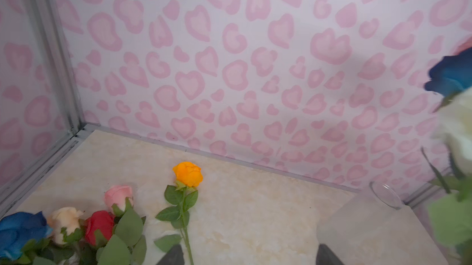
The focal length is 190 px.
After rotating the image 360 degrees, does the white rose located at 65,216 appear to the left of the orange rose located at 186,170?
Yes
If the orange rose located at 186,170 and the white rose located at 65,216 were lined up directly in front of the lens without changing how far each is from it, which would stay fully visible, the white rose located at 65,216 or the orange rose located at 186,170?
The white rose
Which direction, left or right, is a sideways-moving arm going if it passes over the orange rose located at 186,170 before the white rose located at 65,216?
Left
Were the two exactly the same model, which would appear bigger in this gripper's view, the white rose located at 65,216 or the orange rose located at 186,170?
The white rose
